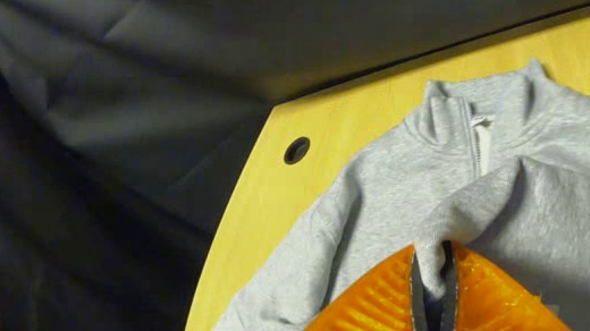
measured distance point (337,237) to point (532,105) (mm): 257
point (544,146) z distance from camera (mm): 270
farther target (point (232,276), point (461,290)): point (232,276)
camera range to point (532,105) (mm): 293
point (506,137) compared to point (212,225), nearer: point (506,137)
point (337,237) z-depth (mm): 389
